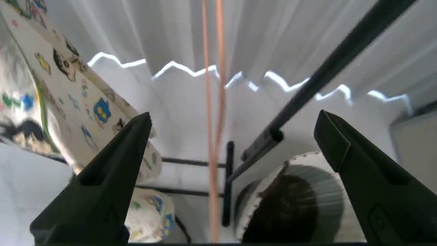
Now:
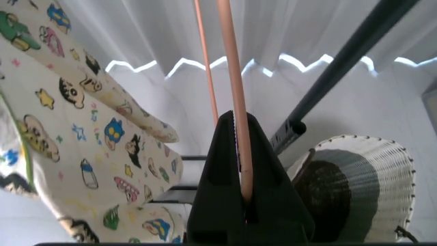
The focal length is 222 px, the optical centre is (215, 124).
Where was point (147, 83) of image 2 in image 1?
[133, 80]
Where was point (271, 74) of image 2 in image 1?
[256, 88]
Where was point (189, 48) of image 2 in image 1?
[180, 53]
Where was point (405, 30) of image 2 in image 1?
[379, 65]
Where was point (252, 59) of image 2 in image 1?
[240, 72]
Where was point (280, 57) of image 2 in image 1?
[267, 74]
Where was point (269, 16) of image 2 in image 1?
[261, 33]
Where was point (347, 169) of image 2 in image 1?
[317, 187]
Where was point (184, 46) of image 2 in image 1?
[176, 50]
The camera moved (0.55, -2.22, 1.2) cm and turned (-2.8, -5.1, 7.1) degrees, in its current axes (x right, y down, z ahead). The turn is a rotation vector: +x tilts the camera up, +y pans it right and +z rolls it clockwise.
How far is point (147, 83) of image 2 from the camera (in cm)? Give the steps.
In image 1: (133, 80)
Lens distortion: small
With the camera's turn undone = (133, 80) rotated by (2.8, 5.1, -7.1) degrees = (149, 79)
Parallax in y = 79 - 83 = -4 px, too small to triangulate
Depth by eye ~ 122.5 cm
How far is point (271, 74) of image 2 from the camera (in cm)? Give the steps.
In image 1: (256, 88)
Lens distortion: small
With the camera's turn undone = (256, 88) rotated by (2.8, 5.1, -7.1) degrees = (272, 70)
Parallax in y = 70 - 74 = -4 px, too small to triangulate
Depth by eye ~ 120.8 cm
